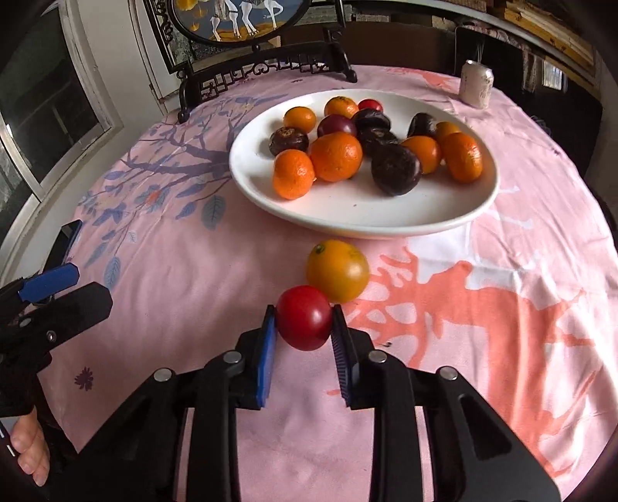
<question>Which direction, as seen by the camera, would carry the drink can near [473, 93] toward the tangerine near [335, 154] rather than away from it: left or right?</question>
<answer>left</answer>
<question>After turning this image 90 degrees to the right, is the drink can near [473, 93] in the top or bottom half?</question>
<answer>bottom</answer>
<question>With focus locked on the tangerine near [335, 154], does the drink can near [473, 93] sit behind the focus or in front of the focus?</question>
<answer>behind the focus</answer>
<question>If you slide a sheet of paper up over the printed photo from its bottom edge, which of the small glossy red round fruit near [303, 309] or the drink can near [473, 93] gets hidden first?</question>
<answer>the small glossy red round fruit</answer>
